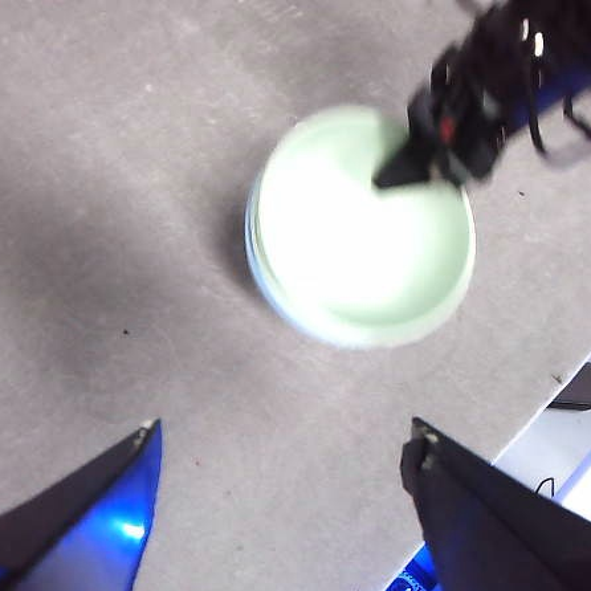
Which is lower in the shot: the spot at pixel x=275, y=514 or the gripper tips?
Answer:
The spot at pixel x=275, y=514
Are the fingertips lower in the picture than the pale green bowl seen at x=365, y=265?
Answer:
Yes
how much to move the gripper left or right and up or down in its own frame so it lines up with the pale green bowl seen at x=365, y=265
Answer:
5.6 cm to the right / 4.1 cm down
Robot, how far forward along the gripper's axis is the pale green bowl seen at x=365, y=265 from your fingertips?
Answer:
Approximately 29.4 cm
